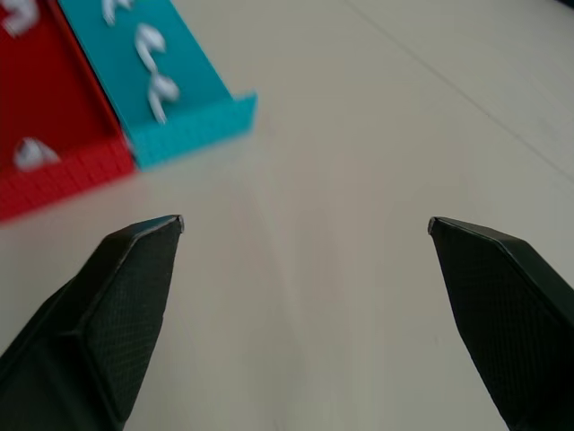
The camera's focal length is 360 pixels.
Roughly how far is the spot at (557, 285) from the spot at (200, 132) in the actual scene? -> ~21.2 cm
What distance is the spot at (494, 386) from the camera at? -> ~7.1 cm
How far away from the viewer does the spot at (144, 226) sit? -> ~8.4 cm
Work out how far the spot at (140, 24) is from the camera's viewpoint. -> ~28.5 cm
